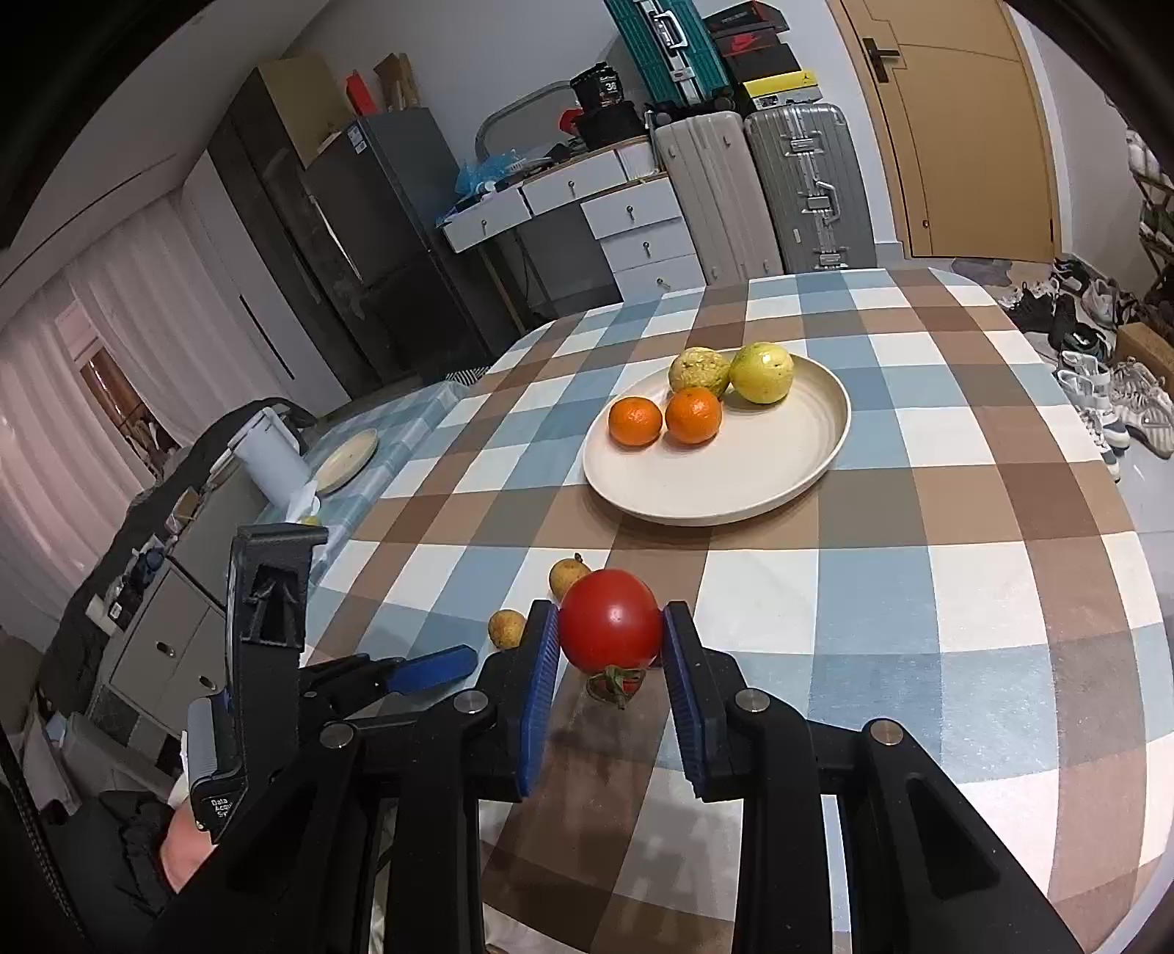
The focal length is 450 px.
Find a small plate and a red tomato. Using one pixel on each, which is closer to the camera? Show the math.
Small plate: pixel (345, 459), depth ≈ 88.6 cm
Red tomato: pixel (611, 621), depth ≈ 11.8 cm
Comparison: 11.8 < 88.6
Answer: red tomato
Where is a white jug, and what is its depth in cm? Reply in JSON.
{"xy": [268, 459], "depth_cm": 90.6}
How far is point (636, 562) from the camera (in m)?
0.287
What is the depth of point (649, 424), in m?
0.346
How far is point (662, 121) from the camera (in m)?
1.213
